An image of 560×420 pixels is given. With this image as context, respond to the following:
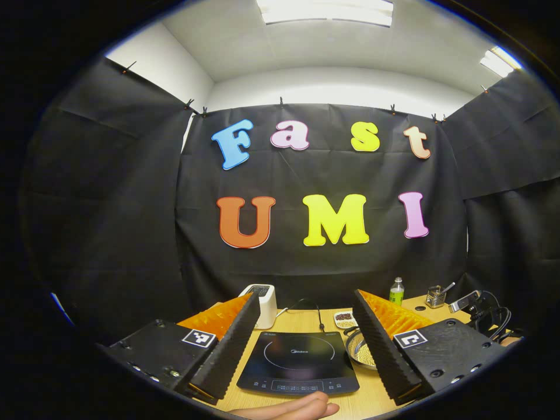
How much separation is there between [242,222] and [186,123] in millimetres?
877

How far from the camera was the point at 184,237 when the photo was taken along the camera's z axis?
97.0 centimetres

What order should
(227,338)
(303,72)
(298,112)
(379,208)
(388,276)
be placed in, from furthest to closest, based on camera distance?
1. (303,72)
2. (298,112)
3. (379,208)
4. (388,276)
5. (227,338)

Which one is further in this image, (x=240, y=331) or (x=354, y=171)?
(x=354, y=171)

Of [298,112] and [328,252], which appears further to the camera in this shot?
[298,112]

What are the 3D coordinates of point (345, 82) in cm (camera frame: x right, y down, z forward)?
(55.8, -141.2, 131.6)

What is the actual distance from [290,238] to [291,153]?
1.831ft

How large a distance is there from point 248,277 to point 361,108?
1.467 metres

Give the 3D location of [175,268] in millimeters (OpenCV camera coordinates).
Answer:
(-589, 350, 869)

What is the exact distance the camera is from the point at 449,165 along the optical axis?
2.840ft

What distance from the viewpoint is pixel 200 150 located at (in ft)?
3.554

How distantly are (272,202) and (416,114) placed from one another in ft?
4.669

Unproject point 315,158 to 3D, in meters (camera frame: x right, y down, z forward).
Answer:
(0.200, -0.337, 1.028)

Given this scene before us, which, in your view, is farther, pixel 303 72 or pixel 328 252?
pixel 303 72

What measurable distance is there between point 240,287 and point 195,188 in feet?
2.230

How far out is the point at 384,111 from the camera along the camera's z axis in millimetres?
1054

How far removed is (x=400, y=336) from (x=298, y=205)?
0.936 metres

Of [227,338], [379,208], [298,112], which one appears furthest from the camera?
[298,112]

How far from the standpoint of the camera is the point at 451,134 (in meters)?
0.850

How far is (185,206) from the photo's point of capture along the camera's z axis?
3.268 feet

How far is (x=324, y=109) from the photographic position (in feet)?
3.653

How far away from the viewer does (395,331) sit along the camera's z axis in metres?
0.066

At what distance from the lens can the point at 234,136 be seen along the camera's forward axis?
3.697ft
